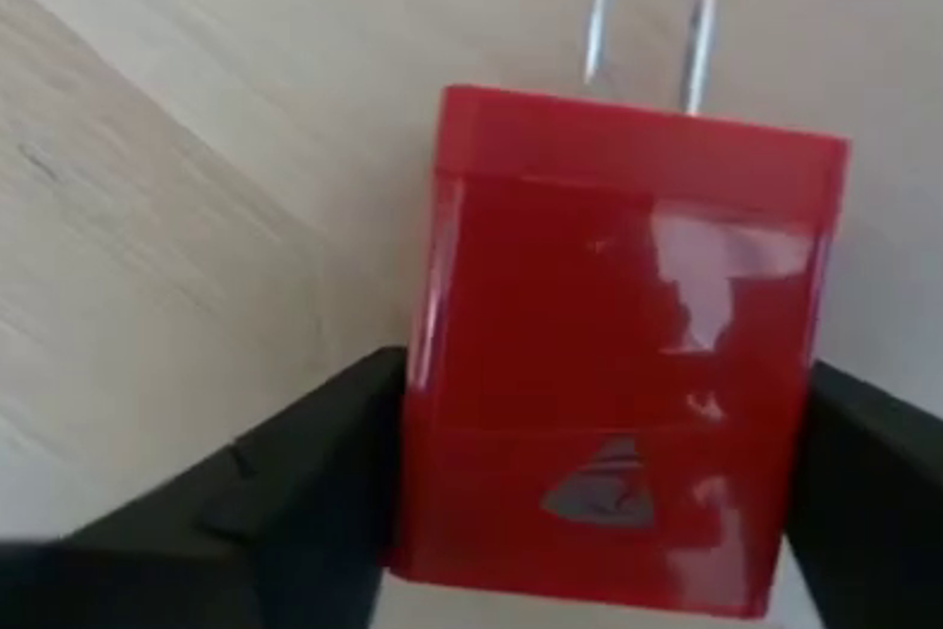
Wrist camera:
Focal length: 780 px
### Find the distance between the red plug block and the camera. Tell me briefly.
Somewhere near 85 mm.

### Would the red plug block go between two walls 110 mm apart? (yes/no)
yes

